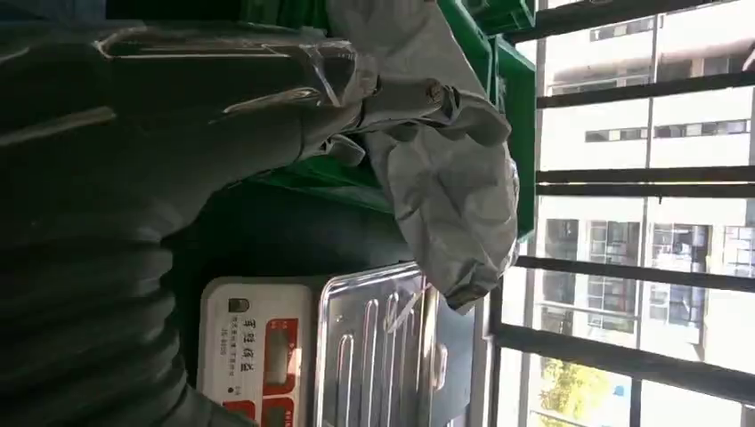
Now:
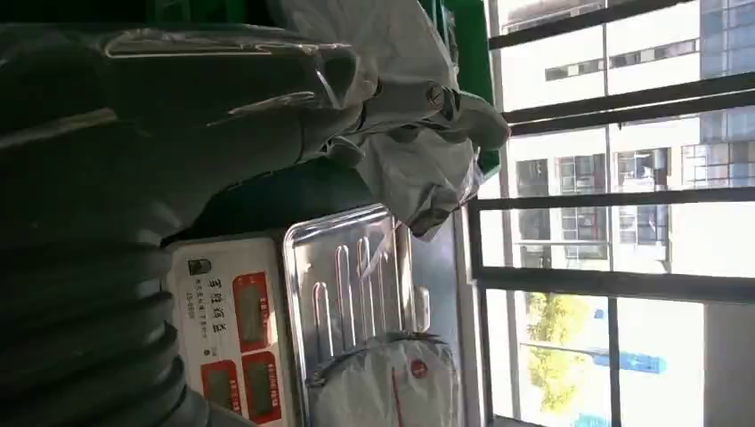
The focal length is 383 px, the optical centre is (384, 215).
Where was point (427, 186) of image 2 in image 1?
[469, 262]
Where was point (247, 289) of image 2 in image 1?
[278, 333]
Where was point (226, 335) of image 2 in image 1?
[251, 376]
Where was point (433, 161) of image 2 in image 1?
[477, 237]
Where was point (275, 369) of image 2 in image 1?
[292, 417]
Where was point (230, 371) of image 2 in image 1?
[249, 412]
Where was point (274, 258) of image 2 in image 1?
[309, 306]
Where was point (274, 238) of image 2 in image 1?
[312, 287]
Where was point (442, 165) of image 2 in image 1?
[486, 242]
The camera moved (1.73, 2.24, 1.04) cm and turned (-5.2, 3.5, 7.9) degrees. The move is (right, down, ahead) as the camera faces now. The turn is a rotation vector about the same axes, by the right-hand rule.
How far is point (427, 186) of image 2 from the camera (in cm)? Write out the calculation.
Same point in image 1: (469, 262)
Lens distortion: small
Without the rotation = (469, 262) rotated by (5.2, -3.5, -7.9) degrees = (448, 216)
Parallax in y = 216 - 186 = 30 px
Pixels from centre = 216 - 215 = 1 px
Depth = (focal length * move down - pixels from centre * move ahead) / parallax = (383 * 2.24 - 1 * 1.04) / 30 = (857.92 - 1.04) / 30 = 856.88 / 30 = 28.6 cm
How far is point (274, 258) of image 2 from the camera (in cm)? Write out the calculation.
Same point in image 1: (309, 306)
Lens distortion: small
Without the rotation = (309, 306) rotated by (5.2, -3.5, -7.9) degrees = (297, 282)
Parallax in y = 282 - 258 = 24 px
Pixels from centre = 282 - 215 = 67 px
Depth = (focal length * move down - pixels from centre * move ahead) / parallax = (383 * 2.24 - 67 * 1.04) / 24 = (857.92 - 69.68) / 24 = 788.24 / 24 = 32.8 cm
